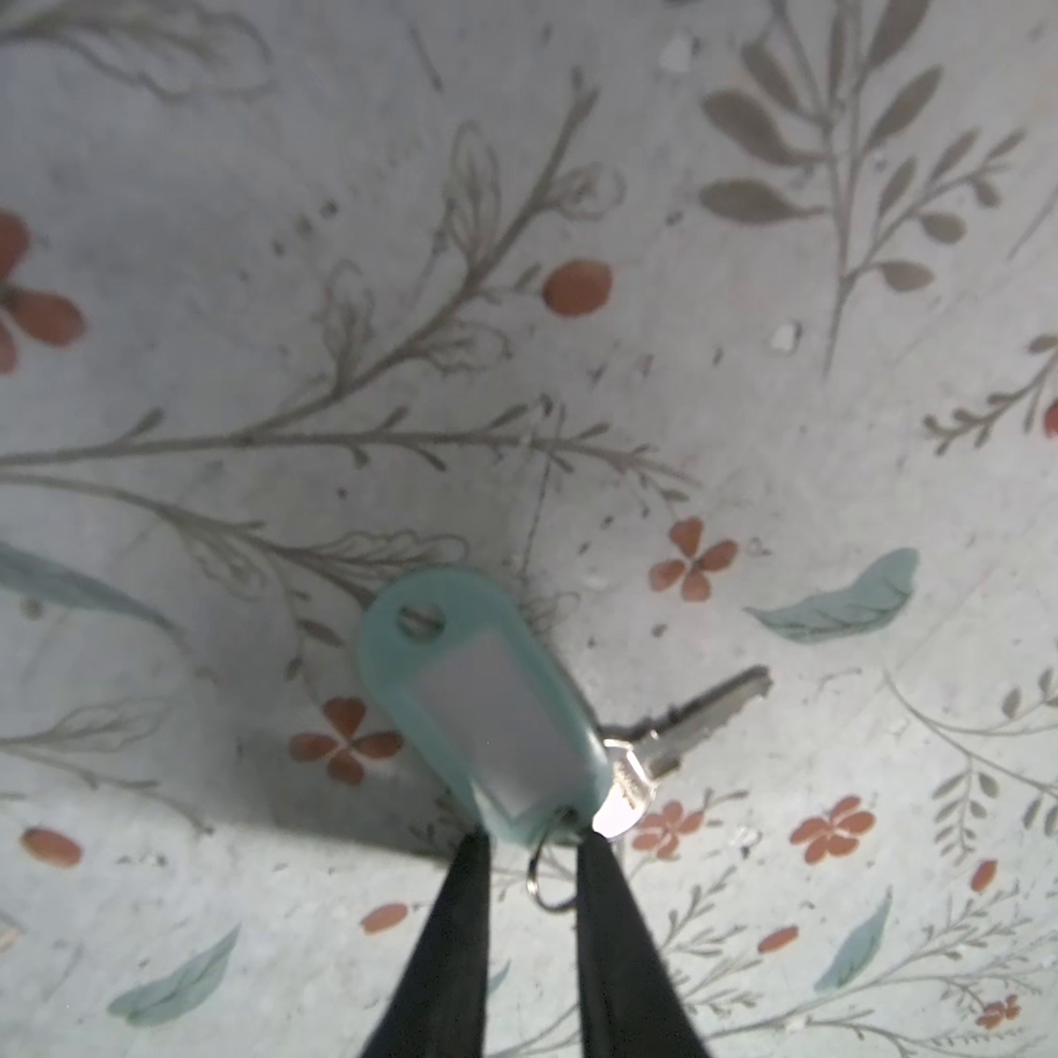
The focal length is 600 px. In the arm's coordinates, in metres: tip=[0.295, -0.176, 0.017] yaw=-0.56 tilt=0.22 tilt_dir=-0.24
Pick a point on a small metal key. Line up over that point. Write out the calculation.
Small metal key: pixel (650, 747)
Spot straight below the gripper: (519, 849)
Error right in the picture ~ 0.021 m
Error up in the picture ~ 0.017 m
Picture right, in the arm's axes = (cos(yaw), sin(yaw)) = (cos(-0.56), sin(-0.56)) = (0.847, -0.531)
Picture up, in the arm's axes = (-sin(yaw), cos(yaw)) = (0.531, 0.847)
Move = error right * picture right + error up * picture up = 0.021 * (0.847, -0.531) + 0.017 * (0.531, 0.847) = (0.027, 0.003) m
Goal = tip + move = (0.295, -0.176) + (0.027, 0.003) = (0.322, -0.173) m
Length of the move = sqrt(0.027**2 + 0.003**2) = 0.027 m
Lined up before the move (within 0.02 m)? 0.027 >= 0.02, so no
